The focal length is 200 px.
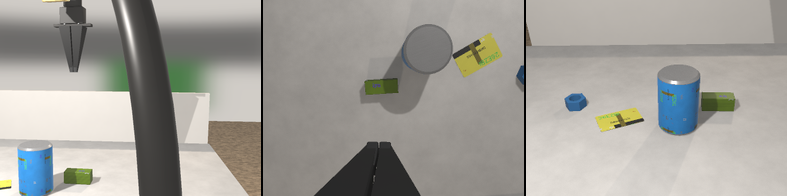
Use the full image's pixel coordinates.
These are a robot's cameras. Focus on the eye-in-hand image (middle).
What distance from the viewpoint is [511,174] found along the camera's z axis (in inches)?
17.77

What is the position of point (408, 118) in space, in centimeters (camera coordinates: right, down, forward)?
(3.1, 4.3, 43.0)

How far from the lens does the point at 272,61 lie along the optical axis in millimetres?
409

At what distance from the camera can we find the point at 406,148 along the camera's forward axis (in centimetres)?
44.2

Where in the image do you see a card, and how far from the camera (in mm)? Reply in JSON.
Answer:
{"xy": [477, 55], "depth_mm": 404}

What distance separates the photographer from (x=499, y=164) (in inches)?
17.61

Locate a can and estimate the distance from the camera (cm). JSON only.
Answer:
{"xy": [427, 49], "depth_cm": 29.6}

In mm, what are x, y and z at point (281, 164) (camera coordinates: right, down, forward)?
(-255, 149, 452)

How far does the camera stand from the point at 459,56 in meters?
0.404

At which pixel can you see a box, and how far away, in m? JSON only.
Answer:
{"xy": [381, 86], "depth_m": 0.387}

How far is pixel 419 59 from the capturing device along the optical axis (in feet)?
0.980

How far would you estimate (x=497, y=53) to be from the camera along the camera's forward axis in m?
0.403

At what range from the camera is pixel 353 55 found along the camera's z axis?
1.331 feet
